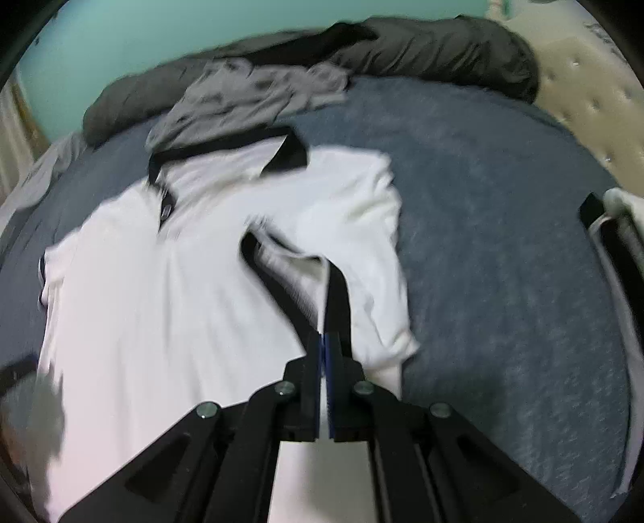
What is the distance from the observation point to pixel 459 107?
38.9 cm

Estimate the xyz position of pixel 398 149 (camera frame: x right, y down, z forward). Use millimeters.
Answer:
(106, -173, 298)

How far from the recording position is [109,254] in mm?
229

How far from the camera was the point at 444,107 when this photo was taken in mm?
389

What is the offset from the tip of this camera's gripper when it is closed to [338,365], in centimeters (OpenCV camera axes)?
(0.6, 0.0, -3.4)

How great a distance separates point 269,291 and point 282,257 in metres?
0.031

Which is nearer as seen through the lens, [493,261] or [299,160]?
[493,261]

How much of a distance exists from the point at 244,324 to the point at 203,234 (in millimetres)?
114

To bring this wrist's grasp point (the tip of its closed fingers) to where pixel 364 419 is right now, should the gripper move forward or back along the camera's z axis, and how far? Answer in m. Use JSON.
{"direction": "back", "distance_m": 0.061}

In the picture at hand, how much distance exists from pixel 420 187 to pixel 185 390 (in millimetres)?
294

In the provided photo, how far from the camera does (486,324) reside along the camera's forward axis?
0.155 metres

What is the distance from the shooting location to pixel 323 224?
21.9 centimetres

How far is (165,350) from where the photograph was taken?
16.4cm

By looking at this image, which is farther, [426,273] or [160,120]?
[160,120]

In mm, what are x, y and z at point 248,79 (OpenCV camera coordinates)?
(-172, -458, 425)

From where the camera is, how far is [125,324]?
7.04 inches

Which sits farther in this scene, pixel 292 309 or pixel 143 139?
pixel 143 139

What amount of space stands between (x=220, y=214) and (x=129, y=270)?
124 millimetres

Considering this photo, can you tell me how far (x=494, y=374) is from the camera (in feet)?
0.441

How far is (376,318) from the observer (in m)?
0.161

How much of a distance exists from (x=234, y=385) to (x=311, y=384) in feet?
0.304

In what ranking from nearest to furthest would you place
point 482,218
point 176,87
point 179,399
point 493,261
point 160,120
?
point 179,399, point 493,261, point 482,218, point 160,120, point 176,87

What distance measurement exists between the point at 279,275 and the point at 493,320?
0.172 metres

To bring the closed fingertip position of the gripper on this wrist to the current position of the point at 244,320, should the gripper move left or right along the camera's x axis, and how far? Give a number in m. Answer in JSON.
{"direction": "left", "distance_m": 0.058}

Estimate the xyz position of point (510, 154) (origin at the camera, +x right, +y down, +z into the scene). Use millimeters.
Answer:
(312, -200, 283)

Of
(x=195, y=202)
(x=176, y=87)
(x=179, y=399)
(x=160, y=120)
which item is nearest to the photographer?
(x=179, y=399)

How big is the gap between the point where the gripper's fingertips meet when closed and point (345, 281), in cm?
5.2
